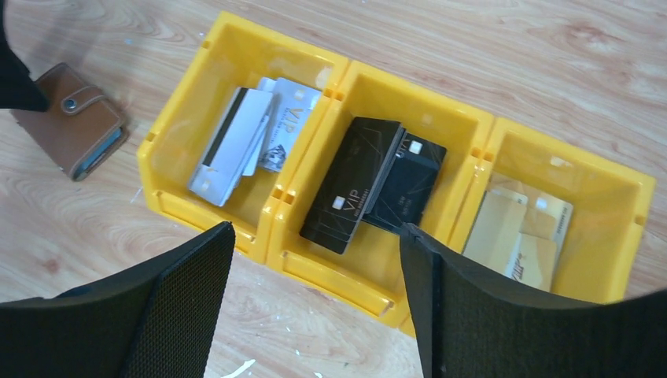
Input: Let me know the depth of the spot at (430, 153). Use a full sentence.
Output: Looking through the camera, the spot at (430, 153) is about 30.5 cm away.
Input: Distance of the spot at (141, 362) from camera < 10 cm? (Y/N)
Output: Y
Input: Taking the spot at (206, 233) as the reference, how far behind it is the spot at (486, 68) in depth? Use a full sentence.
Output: From the camera, the spot at (486, 68) is more distant than the spot at (206, 233) by 22.0 cm.
